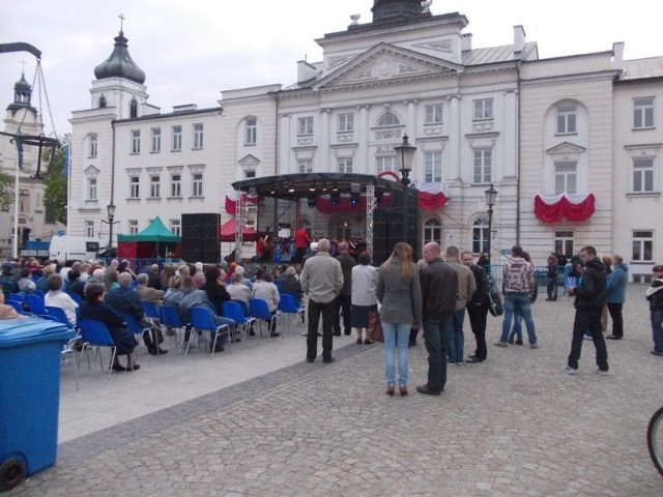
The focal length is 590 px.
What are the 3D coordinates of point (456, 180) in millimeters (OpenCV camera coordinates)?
(6893, -3747, 32562)

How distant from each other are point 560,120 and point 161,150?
1069 inches

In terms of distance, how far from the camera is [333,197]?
2989cm

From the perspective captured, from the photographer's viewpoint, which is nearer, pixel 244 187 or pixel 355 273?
pixel 355 273

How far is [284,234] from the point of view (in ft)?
93.1

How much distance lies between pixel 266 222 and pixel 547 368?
25.5 metres

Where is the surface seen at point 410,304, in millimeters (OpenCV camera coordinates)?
(945, 674, 7035)

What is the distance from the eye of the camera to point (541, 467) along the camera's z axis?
490 centimetres

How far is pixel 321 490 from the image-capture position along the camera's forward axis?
4.37 m

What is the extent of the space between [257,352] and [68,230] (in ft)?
132

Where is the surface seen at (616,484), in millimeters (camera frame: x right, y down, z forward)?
(2214, 1828, 4574)

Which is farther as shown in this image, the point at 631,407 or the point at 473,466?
the point at 631,407

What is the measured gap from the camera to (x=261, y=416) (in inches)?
244

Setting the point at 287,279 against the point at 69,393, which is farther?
the point at 287,279

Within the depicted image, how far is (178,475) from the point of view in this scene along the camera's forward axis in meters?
4.64

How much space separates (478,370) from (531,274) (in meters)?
2.60

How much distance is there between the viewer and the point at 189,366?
8906mm

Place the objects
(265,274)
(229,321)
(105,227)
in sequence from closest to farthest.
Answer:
(229,321), (265,274), (105,227)

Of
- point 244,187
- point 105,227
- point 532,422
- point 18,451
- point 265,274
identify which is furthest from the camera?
point 105,227

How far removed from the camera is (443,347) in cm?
755

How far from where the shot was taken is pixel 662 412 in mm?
4574

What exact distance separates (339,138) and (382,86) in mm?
3989

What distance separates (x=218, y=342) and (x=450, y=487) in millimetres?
6454
